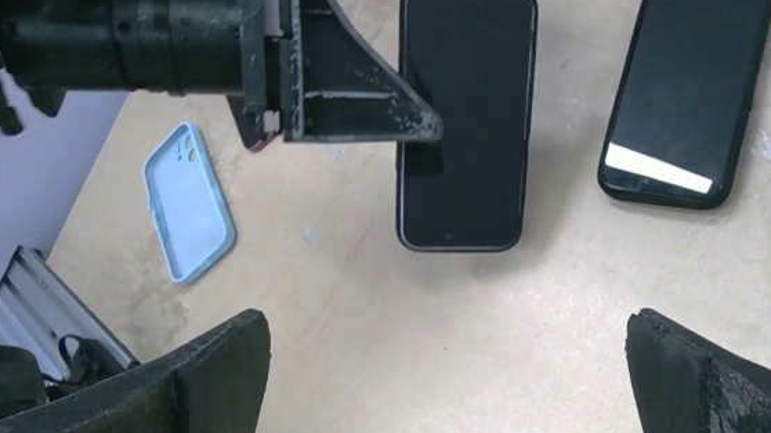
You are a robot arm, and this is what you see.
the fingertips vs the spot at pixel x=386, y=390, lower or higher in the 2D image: higher
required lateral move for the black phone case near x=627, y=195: right
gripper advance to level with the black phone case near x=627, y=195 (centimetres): 17
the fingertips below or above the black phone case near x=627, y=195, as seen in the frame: below
